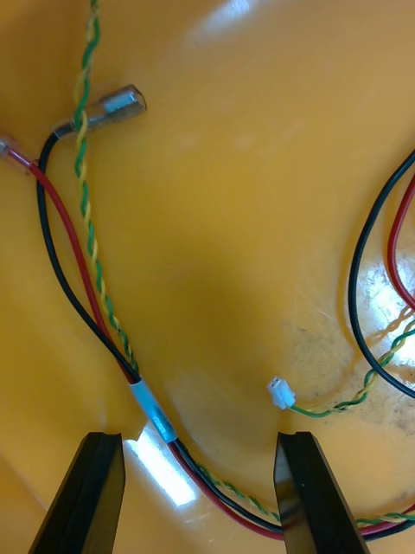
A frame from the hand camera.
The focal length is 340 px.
Who's farther from the camera here, the point at (225, 344) or the point at (213, 55)? Answer: The point at (225, 344)
Judging from the image, how far is the point at (67, 318) from the point at (330, 49)? Answer: Roughly 9.3 centimeters
What depth would a depth sensor at the camera report for the point at (43, 404)? Answer: Roughly 10.5 centimeters
Identify the one closer to the camera: the point at (360, 272) or the point at (191, 530). Answer: The point at (360, 272)
Is the point at (330, 49) nearer to the camera than the point at (67, 318), or the other way round? Answer: The point at (330, 49)
The point at (43, 404) to the point at (360, 272), how far? Answer: Roughly 10.0 centimeters
